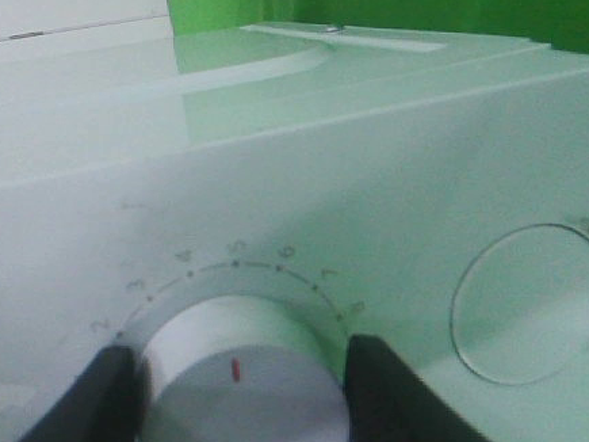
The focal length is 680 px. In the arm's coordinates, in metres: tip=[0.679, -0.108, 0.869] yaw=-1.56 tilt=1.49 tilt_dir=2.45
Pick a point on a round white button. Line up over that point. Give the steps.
Round white button: at (531, 301)
Where the gripper would land: (230, 395)
Gap right in the image ≈ -0.011 m, ignoring height (the point only appears right of the landing spot because of the viewpoint)
Gap up in the image ≈ -0.008 m, ignoring height (the point only appears above the landing spot because of the viewpoint)
Image right, in the arm's axes = (cos(yaw), sin(yaw)) = (cos(-1.56), sin(-1.56)) = (0.011, -1.000)
Image up, in the arm's axes = (-sin(yaw), cos(yaw)) = (1.000, 0.011)
Move = gap right · image right + gap up · image up = -0.011 · (0.011, -1.000) + (-0.008) · (1.000, 0.011) = (-0.008, 0.011) m
Target = tip + move = (0.679, -0.108) + (-0.008, 0.011) = (0.671, -0.097) m
Length of the move = √((-0.008)² + 0.011²) = 0.014 m
Lined up to begin with (within 0.02 m)? 0.014 < 0.02, so yes
